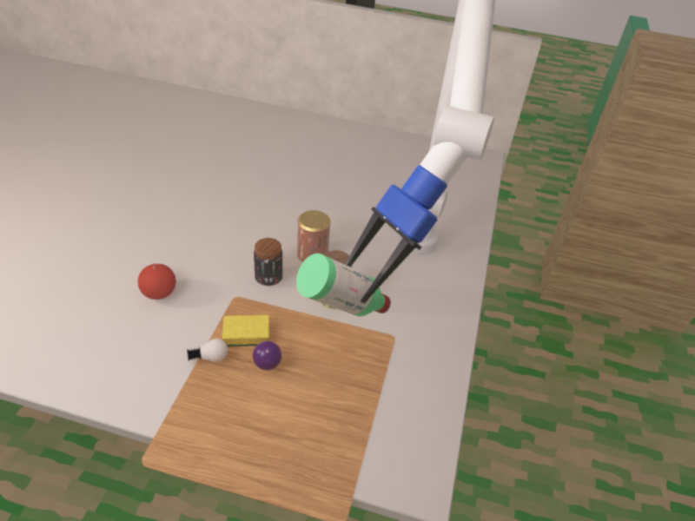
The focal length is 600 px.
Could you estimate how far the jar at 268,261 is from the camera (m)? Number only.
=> 1.3
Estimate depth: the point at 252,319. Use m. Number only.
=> 1.2
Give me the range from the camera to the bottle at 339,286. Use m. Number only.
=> 0.8
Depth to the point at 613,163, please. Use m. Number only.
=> 2.2
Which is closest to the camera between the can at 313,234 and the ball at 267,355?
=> ball
